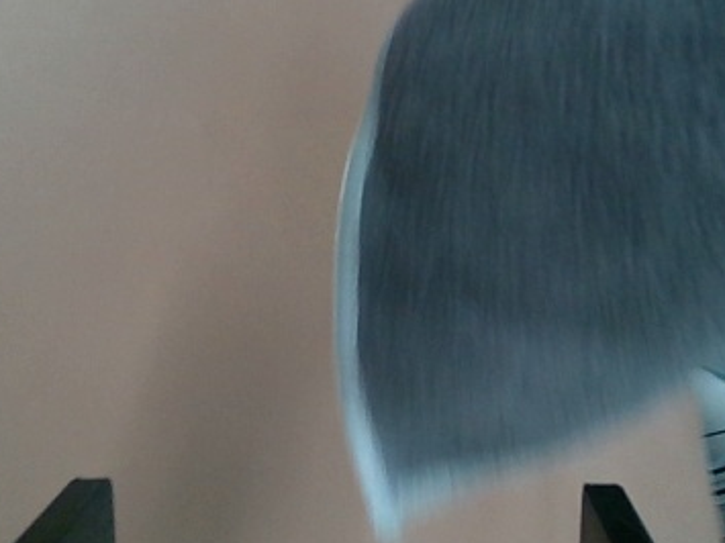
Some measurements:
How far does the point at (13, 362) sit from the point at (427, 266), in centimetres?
31.5 cm

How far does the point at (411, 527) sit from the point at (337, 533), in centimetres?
6.6 cm

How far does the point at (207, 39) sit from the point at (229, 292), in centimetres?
22.9 cm

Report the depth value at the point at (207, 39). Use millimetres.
649 mm

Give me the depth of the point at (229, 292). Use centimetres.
55.7 cm

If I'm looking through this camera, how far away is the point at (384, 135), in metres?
0.209 m

